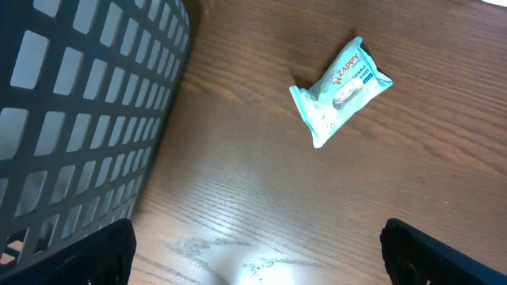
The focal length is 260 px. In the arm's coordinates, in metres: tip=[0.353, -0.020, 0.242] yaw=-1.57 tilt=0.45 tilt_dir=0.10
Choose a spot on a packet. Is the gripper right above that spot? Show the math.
Packet: pixel (354, 81)
Where the gripper would land: (264, 167)
Gap right in the image ≈ 0.103 m
Gap up in the image ≈ 0.105 m
Image right, in the arm's axes = (cos(yaw), sin(yaw)) = (cos(-1.57), sin(-1.57)) = (0.001, -1.000)
Image up, in the arm's axes = (-sin(yaw), cos(yaw)) = (1.000, 0.001)
Move = gap right * image right + gap up * image up = 0.103 * (0.001, -1.000) + 0.105 * (1.000, 0.001) = (0.105, -0.103) m
Goal = tip + move = (0.353, -0.020) + (0.105, -0.103) = (0.458, -0.123) m
Distance to move = sqrt(0.105^2 + (-0.103)^2) = 0.147 m
Lined up (within 0.02 m)? 0.147 >= 0.02, so no
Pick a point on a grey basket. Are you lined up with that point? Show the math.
Grey basket: pixel (93, 52)
Where the gripper would land: (264, 167)
Gap right in the image ≈ -0.103 m
Gap up in the image ≈ 0.088 m
Image right, in the arm's axes = (cos(yaw), sin(yaw)) = (cos(-1.57), sin(-1.57)) = (0.001, -1.000)
Image up, in the arm's axes = (-sin(yaw), cos(yaw)) = (1.000, 0.001)
Move = gap right * image right + gap up * image up = -0.103 * (0.001, -1.000) + 0.088 * (1.000, 0.001) = (0.088, 0.103) m
Goal = tip + move = (0.353, -0.020) + (0.088, 0.103) = (0.441, 0.083) m
Distance to move = sqrt(0.088^2 + 0.103^2) = 0.135 m
Lined up (within 0.02 m)? 0.135 >= 0.02, so no
